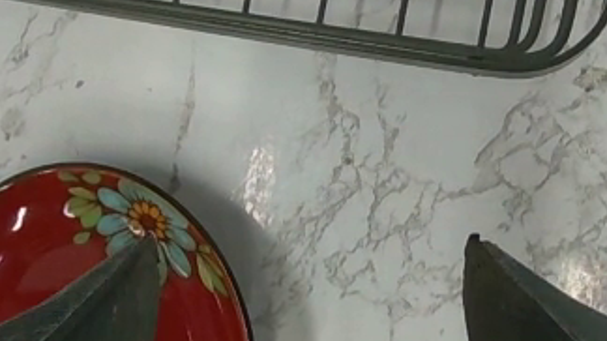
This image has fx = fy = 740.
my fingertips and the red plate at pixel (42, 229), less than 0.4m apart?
yes
